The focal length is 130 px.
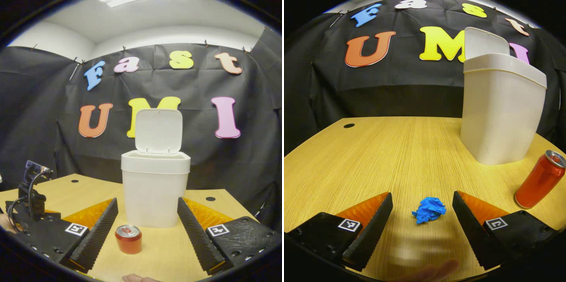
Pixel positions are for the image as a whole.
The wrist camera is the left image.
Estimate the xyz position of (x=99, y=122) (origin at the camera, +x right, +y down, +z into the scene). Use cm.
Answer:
(-31.0, -15.7, 88.5)

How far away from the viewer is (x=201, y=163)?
0.647 m

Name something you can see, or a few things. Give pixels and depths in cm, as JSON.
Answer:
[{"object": "lid", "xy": [158, 131], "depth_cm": 48.8}, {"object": "can", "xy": [128, 238], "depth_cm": 19.5}, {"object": "bin", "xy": [154, 191], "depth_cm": 31.5}]

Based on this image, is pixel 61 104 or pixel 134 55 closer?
pixel 134 55

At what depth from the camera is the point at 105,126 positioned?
2.840 ft

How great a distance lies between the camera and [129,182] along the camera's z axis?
330mm

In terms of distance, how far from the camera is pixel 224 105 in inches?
23.45

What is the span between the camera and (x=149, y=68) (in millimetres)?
813

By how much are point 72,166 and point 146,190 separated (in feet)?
2.812

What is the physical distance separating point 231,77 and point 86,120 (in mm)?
1130

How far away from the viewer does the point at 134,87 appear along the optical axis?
83.1cm

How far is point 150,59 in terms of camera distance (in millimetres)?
818

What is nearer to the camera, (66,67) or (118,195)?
(118,195)

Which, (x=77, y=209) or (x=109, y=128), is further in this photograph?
(x=109, y=128)

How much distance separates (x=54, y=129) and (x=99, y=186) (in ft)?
2.324

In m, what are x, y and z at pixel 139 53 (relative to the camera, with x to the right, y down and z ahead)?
(-0.036, -0.887, 0.852)

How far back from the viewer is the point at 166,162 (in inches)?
12.09

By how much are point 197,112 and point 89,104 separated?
821 millimetres
